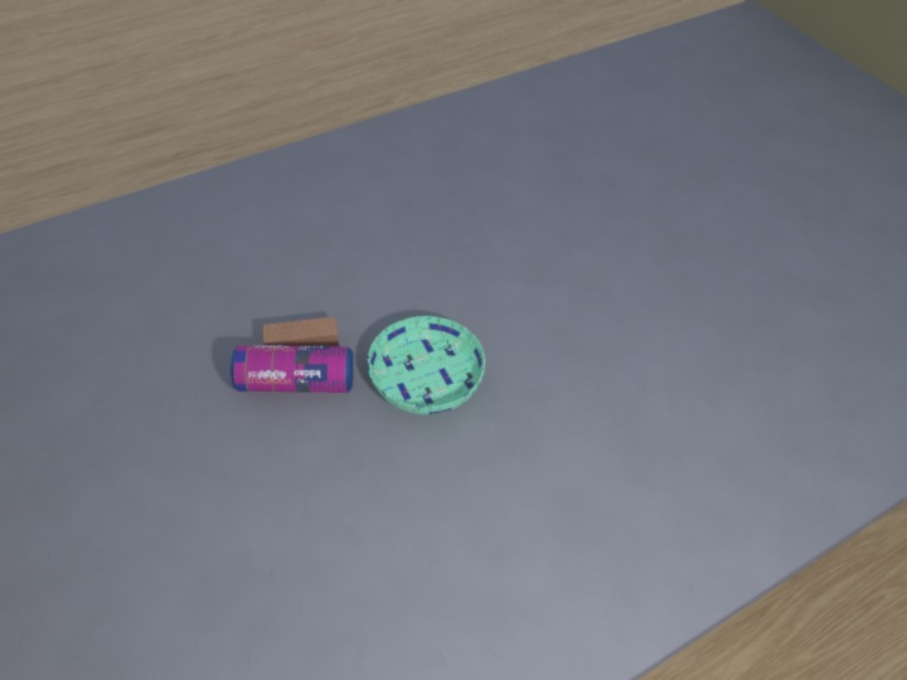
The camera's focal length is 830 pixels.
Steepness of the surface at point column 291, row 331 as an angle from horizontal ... 1 deg
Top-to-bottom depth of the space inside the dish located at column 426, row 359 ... 3 cm
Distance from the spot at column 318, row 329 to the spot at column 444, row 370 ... 16 cm
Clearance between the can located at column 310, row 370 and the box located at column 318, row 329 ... 1 cm
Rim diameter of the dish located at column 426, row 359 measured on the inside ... 13 cm
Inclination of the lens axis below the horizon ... 50 deg
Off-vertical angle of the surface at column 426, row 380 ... 90 deg
